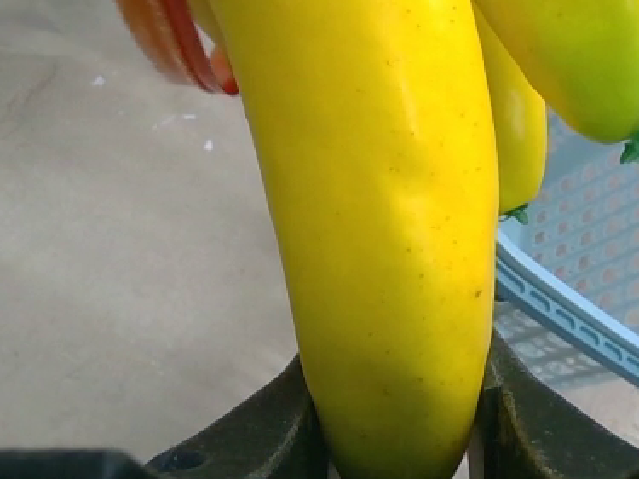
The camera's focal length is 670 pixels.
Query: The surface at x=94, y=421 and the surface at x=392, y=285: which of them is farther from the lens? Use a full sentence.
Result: Comparing the surface at x=392, y=285 and the surface at x=94, y=421, the more distant object is the surface at x=94, y=421.
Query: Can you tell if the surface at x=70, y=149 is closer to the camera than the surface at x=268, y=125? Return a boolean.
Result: False
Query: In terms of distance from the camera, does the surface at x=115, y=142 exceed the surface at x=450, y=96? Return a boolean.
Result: True
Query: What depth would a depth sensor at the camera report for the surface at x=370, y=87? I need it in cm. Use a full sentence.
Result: Looking through the camera, the surface at x=370, y=87 is about 7.9 cm away.
